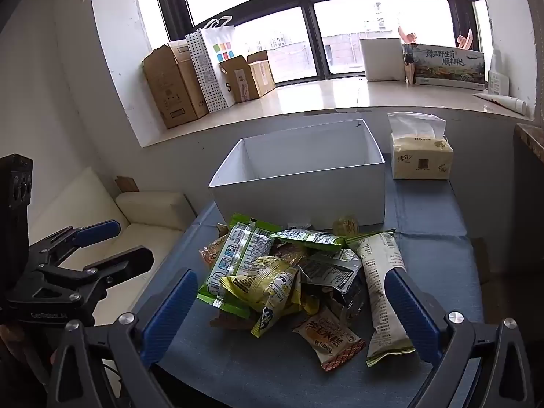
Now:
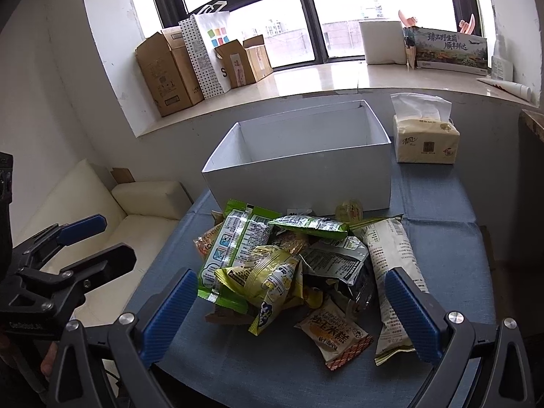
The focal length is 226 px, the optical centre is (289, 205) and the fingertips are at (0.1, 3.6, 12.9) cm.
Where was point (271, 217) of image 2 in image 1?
[273, 231]
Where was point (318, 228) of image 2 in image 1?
[315, 241]
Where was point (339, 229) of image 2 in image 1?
[334, 242]
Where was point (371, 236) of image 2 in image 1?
[364, 249]
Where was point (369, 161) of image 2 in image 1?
[365, 180]
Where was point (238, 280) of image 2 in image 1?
[242, 287]
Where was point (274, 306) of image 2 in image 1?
[275, 312]
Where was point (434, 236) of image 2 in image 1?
[426, 249]
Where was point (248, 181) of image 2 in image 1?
[252, 196]
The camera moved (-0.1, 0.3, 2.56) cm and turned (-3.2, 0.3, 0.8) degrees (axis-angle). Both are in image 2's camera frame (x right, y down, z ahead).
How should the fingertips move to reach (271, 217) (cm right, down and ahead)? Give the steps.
Same point in image 1: (273, 231)
Lens distortion: small
Without the rotation = (273, 231) rotated by (3.2, -0.3, -0.8) degrees = (272, 219)
Disparity in y = 219 − 217 = 2 px, too small to triangulate
Depth ≈ 31.9 cm
Right of the camera = (x − centre x) × depth ÷ focal length = (271 − 289) × 31.9 ÷ 226 = -2.5 cm
Down from the camera = (y − centre y) × depth ÷ focal length = (217 − 205) × 31.9 ÷ 226 = 1.7 cm
Offset = (right, down, depth) − fingertips = (-2.5, 1.7, 31.9) − (0.1, 3.6, 12.9) = (-2.6, -1.9, 19.0) cm
Between the fingers? no
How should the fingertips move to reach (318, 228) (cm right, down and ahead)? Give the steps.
Same point in image 1: (315, 241)
Lens distortion: small
Without the rotation = (315, 241) rotated by (3.2, -0.3, -0.8) degrees = (314, 228)
Disparity in x = 314 − 318 = -4 px, too small to triangulate
Depth ≈ 25.4 cm
Right of the camera = (x − centre x) × depth ÷ focal length = (318 − 289) × 25.4 ÷ 226 = 3.3 cm
Down from the camera = (y − centre y) × depth ÷ focal length = (228 − 205) × 25.4 ÷ 226 = 2.6 cm
Offset = (right, down, depth) − fingertips = (3.3, 2.6, 25.4) − (0.1, 3.6, 12.9) = (3.2, -1.0, 12.5) cm
Between the fingers? no
